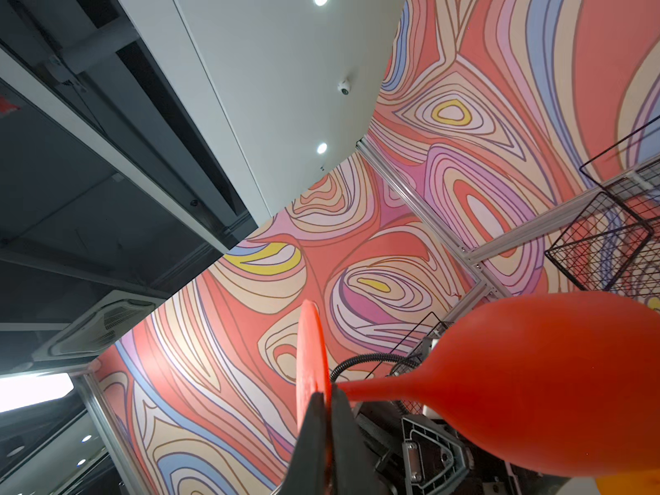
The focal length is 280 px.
> Say the depth of the point at (x=560, y=182).
52.3 cm
> Say the depth of the point at (x=317, y=356).
10.0 cm
> Say the depth of the point at (x=142, y=140).
218.9 cm
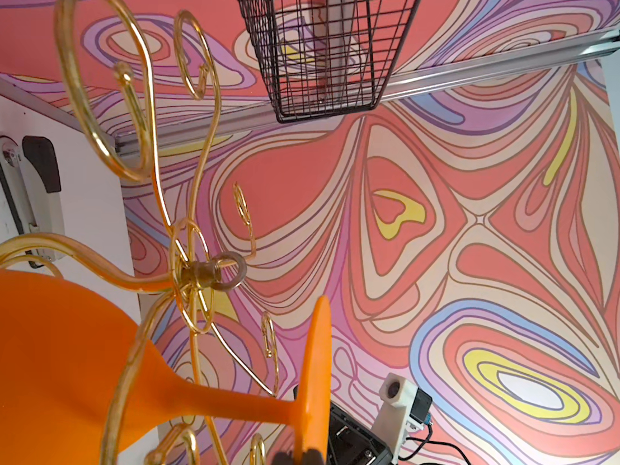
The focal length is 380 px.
> Say the depth of the point at (x=22, y=64).
48.9 cm
> Say the depth of the point at (x=552, y=31).
71.0 cm
> Say the depth of the point at (x=28, y=4).
40.5 cm
